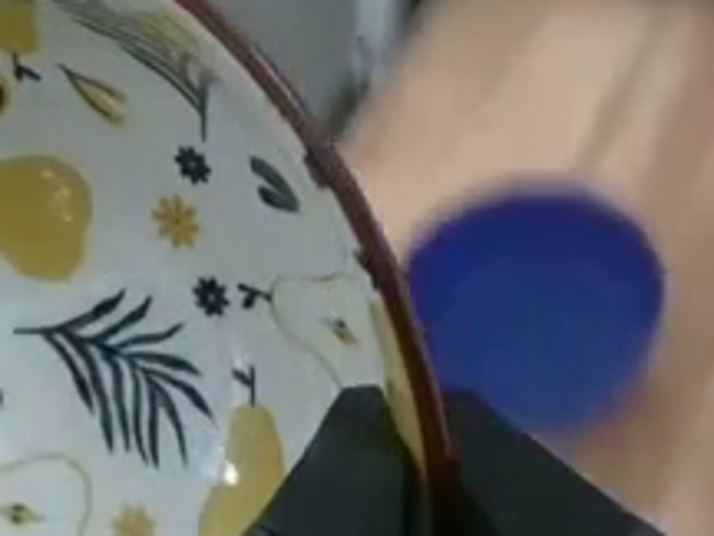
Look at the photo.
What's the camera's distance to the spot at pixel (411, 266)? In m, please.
0.490 m

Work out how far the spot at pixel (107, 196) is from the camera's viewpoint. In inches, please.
5.5 in

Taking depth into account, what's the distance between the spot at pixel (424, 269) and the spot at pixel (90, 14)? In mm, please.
376 mm

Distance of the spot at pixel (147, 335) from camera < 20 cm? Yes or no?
Yes

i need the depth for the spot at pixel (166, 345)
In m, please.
0.140 m

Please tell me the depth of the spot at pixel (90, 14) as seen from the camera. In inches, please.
4.8 in

